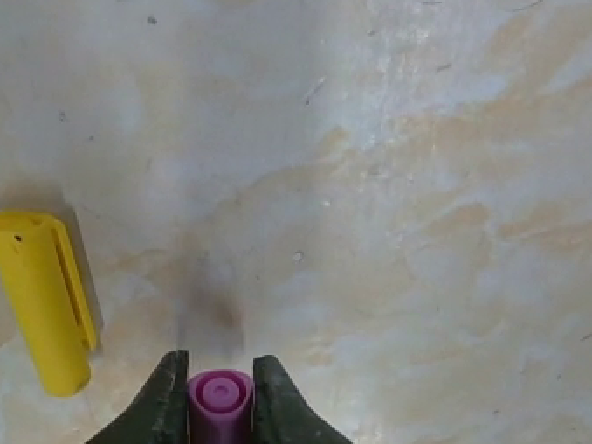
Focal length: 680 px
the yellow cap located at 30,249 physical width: 0.6 inches.
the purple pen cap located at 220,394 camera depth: 5.0 inches.
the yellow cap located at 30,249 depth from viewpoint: 5.0 inches.
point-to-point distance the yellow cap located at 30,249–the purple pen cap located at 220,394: 1.7 inches.
